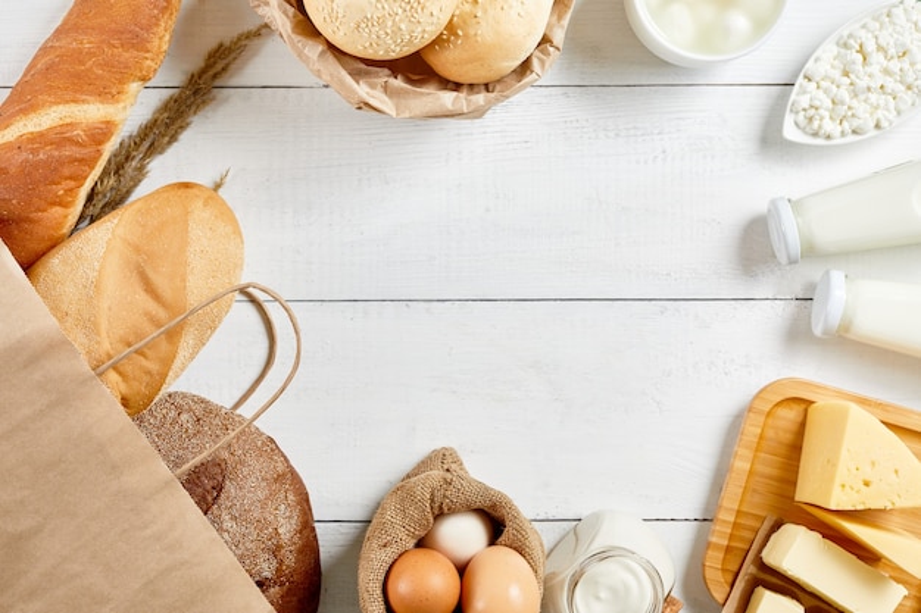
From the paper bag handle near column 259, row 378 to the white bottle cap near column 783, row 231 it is 380 millimetres.
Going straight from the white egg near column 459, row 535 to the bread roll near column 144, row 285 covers 267 millimetres.
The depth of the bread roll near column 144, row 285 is 989 millimetres.
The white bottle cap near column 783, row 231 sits 1044 millimetres from the camera.
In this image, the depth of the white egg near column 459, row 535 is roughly 994 millimetres.
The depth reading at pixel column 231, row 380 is 1075 millimetres.
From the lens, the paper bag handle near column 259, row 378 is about 1036 millimetres away.
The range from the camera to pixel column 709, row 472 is 1095 millimetres.
